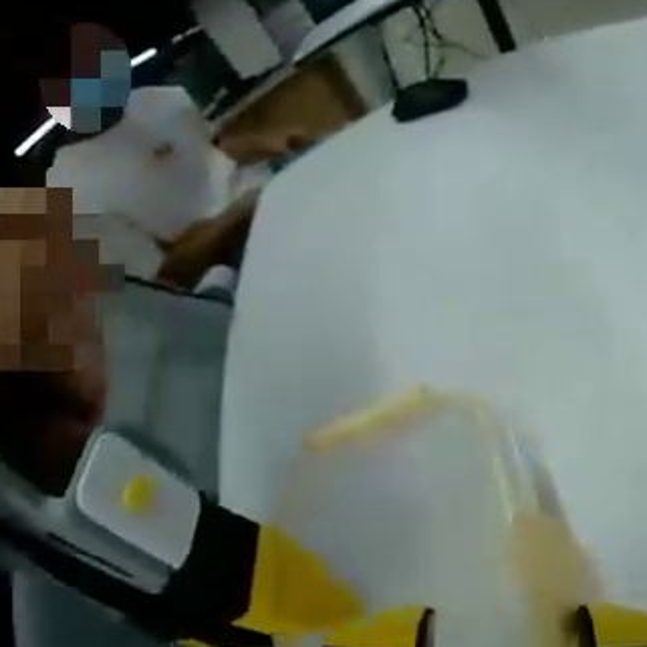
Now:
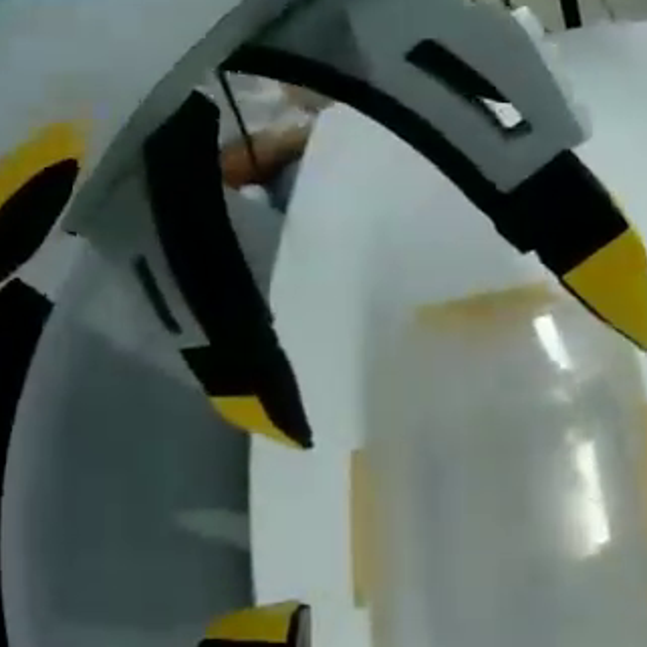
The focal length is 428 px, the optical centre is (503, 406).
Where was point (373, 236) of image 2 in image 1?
[308, 325]
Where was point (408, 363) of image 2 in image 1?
[342, 464]
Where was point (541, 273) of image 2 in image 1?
[464, 350]
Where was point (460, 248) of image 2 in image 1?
[385, 331]
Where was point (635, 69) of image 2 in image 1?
[566, 88]
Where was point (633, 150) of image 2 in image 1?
[562, 184]
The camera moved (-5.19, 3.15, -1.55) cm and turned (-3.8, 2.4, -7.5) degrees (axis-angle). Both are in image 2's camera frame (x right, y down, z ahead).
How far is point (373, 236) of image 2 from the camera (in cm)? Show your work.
Same point in image 1: (308, 325)
Lens distortion: too large to triangulate
Depth ≈ 31.3 cm
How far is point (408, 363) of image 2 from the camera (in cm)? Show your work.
Same point in image 1: (342, 464)
Lens distortion: too large to triangulate
Depth ≈ 25.8 cm
